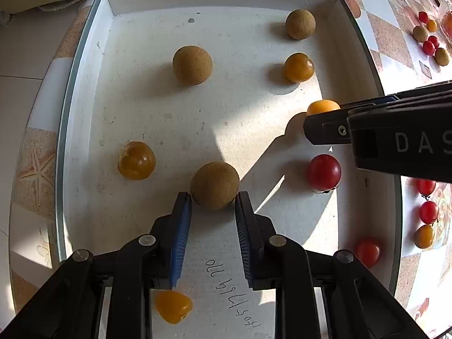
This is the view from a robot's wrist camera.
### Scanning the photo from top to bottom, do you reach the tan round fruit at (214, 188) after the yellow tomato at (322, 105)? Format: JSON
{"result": "yes"}

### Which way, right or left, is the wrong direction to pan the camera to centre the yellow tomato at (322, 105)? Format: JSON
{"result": "left"}

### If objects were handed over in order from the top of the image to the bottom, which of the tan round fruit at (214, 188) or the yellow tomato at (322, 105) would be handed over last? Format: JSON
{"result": "the tan round fruit"}

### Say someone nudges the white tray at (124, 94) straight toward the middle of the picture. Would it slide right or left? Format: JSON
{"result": "right"}

